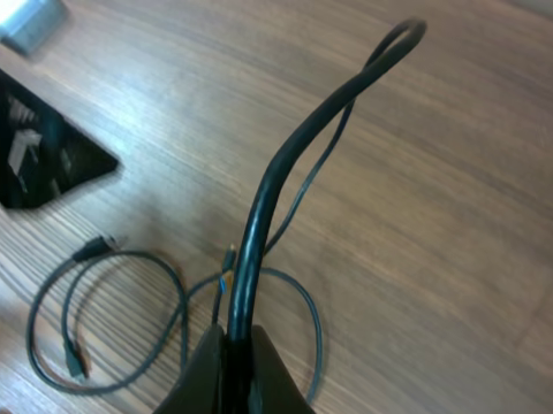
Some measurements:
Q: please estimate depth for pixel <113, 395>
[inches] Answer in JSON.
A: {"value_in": 15}
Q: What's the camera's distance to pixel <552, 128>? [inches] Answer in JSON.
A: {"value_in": 18}
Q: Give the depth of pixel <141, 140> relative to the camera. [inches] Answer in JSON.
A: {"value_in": 18}
